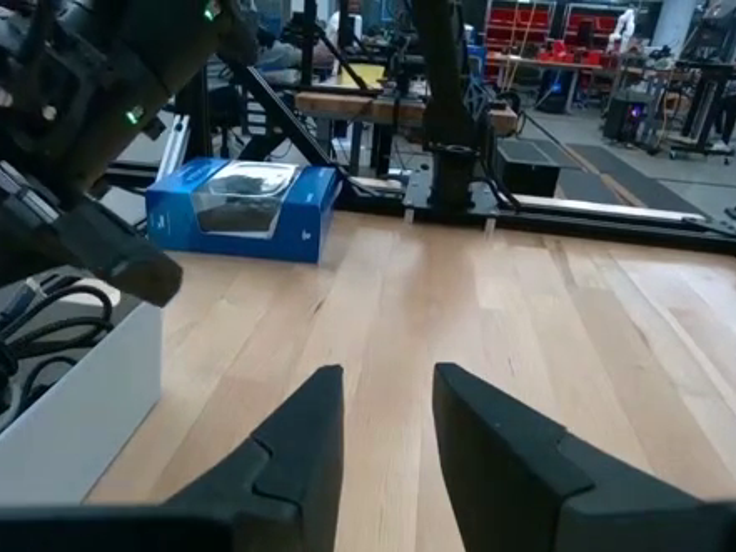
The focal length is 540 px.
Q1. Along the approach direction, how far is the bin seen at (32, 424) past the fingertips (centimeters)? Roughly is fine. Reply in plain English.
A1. To be level with the bin seen at (32, 424), the gripper must still advance 9 centimeters.

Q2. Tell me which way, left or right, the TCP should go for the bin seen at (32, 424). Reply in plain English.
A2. With the gripper as reference, the bin seen at (32, 424) sits to the left.

